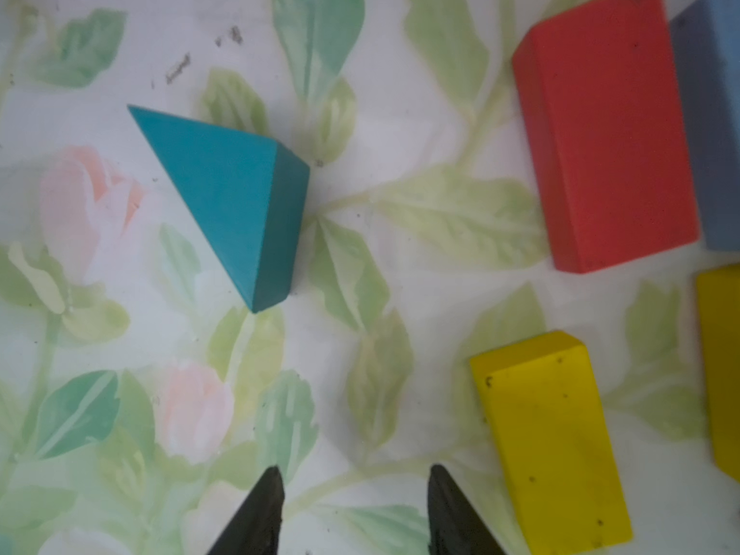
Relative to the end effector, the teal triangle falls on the left.
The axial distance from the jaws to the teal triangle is 2.4 centimetres.
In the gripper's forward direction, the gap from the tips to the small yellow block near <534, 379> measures 1.3 centimetres.
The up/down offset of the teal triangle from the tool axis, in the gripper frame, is 7.9 centimetres up.
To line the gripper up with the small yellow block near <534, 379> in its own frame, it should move 5.3 centimetres right and 2.4 centimetres up.
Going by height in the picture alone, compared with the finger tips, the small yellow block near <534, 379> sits higher.
